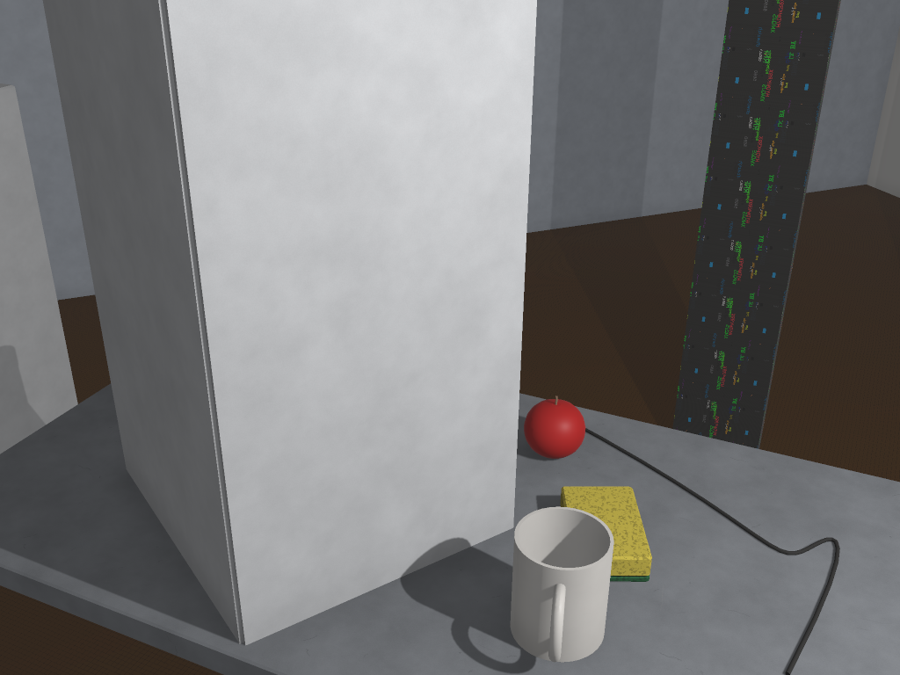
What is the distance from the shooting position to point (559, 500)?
1.021m

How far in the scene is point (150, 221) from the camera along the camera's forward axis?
0.733 m

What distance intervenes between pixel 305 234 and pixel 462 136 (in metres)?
0.150

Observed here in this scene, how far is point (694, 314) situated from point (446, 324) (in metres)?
1.719

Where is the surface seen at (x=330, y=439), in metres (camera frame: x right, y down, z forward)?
(-0.099, 0.084, 0.798)

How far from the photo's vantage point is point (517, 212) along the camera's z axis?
0.819m

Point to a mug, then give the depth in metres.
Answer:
[559, 585], 0.776 metres

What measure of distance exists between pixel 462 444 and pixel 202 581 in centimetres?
27.3

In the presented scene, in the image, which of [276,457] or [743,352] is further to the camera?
[743,352]

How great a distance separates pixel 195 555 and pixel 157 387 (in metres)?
0.164

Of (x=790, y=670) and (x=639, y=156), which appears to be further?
(x=639, y=156)

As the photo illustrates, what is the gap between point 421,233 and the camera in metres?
0.770

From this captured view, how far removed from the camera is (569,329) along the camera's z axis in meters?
3.256

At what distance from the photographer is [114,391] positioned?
3.317ft

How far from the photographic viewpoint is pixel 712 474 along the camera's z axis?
106.5cm

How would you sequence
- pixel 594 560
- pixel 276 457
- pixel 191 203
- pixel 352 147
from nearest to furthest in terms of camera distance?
pixel 191 203 → pixel 352 147 → pixel 276 457 → pixel 594 560

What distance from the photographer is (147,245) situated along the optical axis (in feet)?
2.487

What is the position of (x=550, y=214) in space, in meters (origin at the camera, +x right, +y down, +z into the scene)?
(0.424, -0.520, 4.062)
